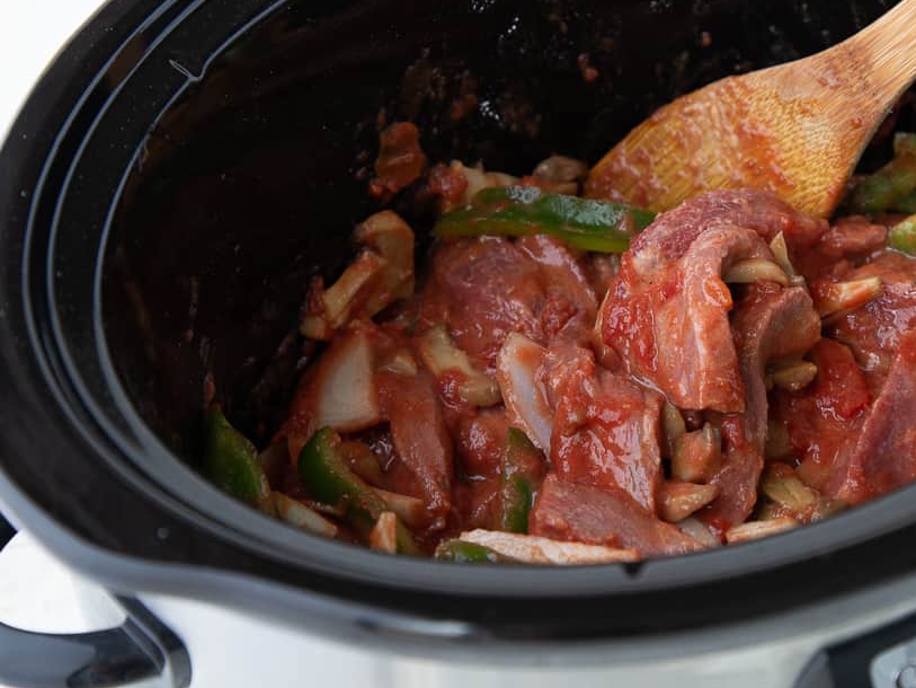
Give me the longest visible dimension of the sliced mushroom at (x=545, y=549). Report lengths in centimetres. Roughly is fine. -> Approximately 4 centimetres
Which sits further from the lens, the sliced mushroom at (x=545, y=549) or the green bell pepper strip at (x=545, y=218)? -> The green bell pepper strip
What's the minimum gripper opening that fits around the green bell pepper strip at (x=545, y=218), in centimetres? Roughly is fine. -> Approximately 1 centimetre
Checking: how far is the meat and vegetable mixture at (x=665, y=351) from my camera right now, in centimetres? Roughly is fine. -> Approximately 52 centimetres
